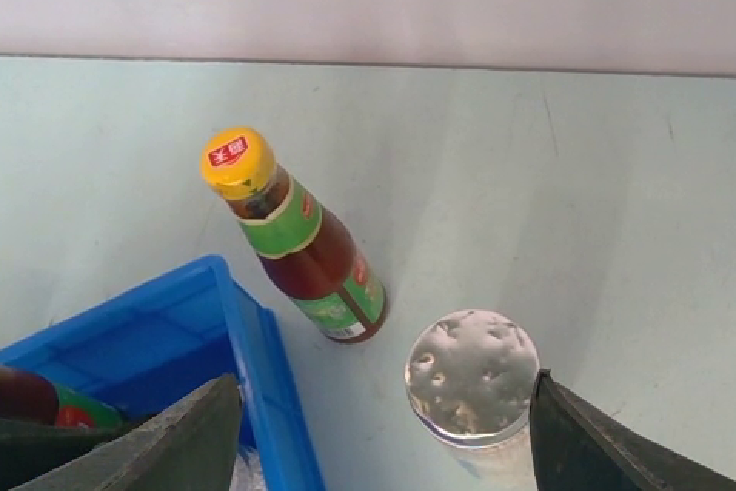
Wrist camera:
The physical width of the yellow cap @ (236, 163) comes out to 3.5 cm.
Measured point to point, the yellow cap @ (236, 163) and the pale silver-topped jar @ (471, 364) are 13.6 cm apart.
